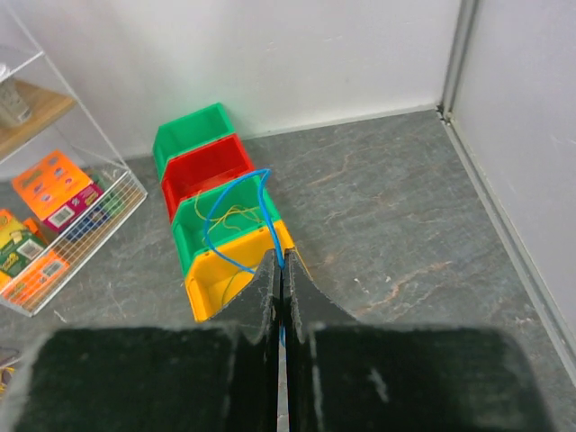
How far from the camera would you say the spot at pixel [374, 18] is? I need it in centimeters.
63.6 cm.
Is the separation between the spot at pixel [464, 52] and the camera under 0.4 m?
No.
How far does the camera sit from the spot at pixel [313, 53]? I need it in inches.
About 26.9 in from the camera.
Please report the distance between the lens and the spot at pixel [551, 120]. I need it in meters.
0.466 m or so.
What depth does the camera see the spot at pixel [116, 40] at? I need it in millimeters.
It's 646 mm away.
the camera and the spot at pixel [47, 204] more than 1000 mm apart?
No.
